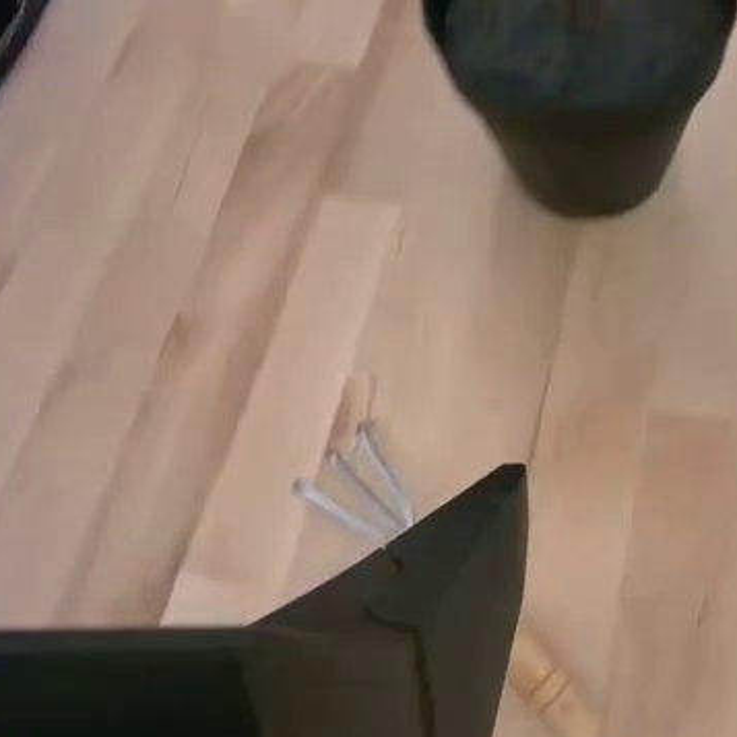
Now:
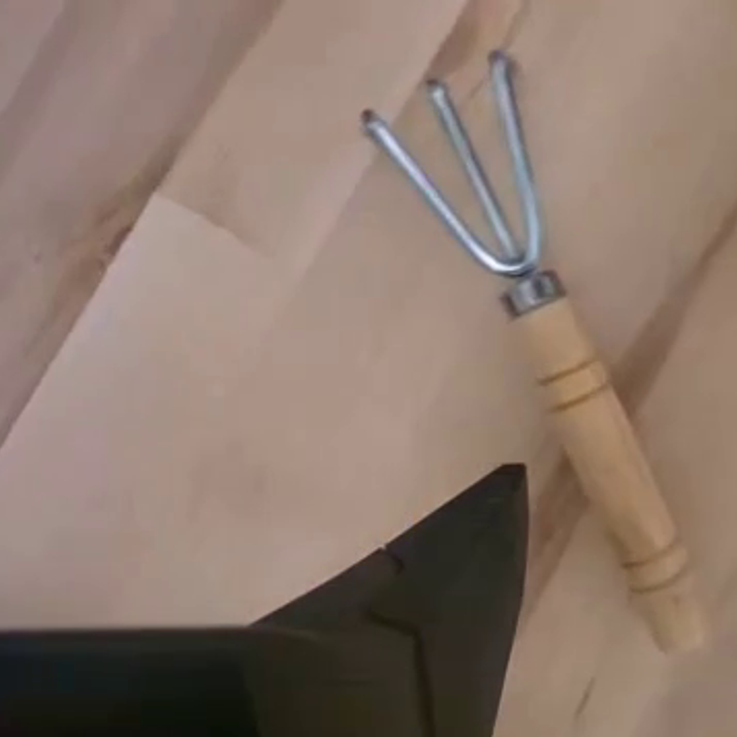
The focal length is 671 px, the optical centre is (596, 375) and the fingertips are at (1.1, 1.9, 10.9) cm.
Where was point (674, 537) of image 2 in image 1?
[548, 666]
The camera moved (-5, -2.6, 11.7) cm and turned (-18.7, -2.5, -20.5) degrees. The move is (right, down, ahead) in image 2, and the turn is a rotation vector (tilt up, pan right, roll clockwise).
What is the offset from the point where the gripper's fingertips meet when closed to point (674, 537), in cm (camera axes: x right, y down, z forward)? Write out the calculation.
Same point in image 1: (548, 666)
Lens distortion: small
With the camera's turn undone = (548, 666) rotated by (18.7, 2.5, 20.5) degrees = (526, 408)
Disparity in x = 526 - 674 = -148 px
Pixels from centre = 526 - 596 = -70 px
Depth = (focal length · move right - pixels from centre · move ahead) / disparity = (671 · (-5) - (-70) · 11.7) / (-148) = (-3355 - (-819)) / (-148) = -2536 / (-148) = 17.1 cm
Right of the camera = (x - centre x) · depth / focal length = (674 - 596) · 17.1 / 671 = 2.0 cm
Down from the camera = (y - centre y) · depth / focal length = (537 - 375) · 17.1 / 671 = 4.1 cm
Offset = (right, down, depth) - fingertips = (2.0, 4.1, 17.1) - (1.1, 1.9, 10.9) = (0.9, 2.2, 6.2) cm
Between the fingers? no
